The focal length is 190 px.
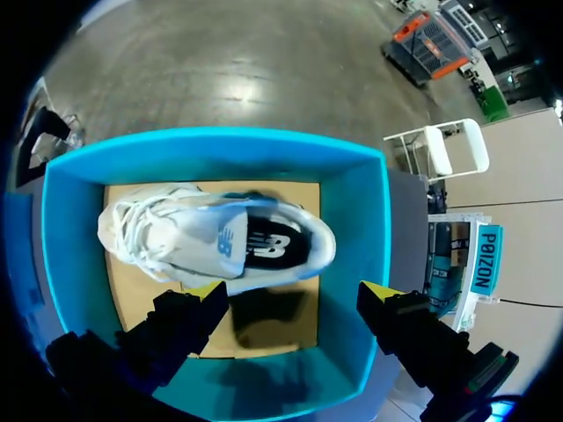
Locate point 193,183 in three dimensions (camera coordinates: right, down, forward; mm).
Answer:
(-138, -45, 225)

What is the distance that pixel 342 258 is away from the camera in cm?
22.1

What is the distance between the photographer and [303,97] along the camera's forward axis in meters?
1.144

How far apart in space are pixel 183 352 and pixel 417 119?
2491 millimetres

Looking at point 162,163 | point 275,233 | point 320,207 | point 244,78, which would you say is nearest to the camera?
point 162,163

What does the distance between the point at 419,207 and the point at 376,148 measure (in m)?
1.145

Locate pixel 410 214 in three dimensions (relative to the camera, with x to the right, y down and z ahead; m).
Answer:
(0.264, -0.005, 0.359)

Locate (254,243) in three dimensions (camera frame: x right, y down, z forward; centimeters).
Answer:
(-4.5, 3.1, 20.7)

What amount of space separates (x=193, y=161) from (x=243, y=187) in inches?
3.83

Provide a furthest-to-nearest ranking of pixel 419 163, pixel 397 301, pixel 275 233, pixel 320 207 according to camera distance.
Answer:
pixel 419 163 → pixel 320 207 → pixel 275 233 → pixel 397 301

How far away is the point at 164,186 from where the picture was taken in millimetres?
208

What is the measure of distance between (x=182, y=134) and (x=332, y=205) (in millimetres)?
197

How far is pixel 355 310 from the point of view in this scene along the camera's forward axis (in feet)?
0.610

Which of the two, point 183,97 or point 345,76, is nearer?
point 183,97

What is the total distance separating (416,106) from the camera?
1640 mm

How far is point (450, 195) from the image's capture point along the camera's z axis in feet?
4.762

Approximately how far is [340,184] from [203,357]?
1.128 ft

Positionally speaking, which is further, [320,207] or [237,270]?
[320,207]

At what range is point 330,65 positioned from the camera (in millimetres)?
1242

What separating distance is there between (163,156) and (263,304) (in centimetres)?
23.0

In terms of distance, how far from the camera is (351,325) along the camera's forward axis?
0.191 metres

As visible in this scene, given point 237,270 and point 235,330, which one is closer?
point 237,270

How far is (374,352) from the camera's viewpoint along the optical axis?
151 mm
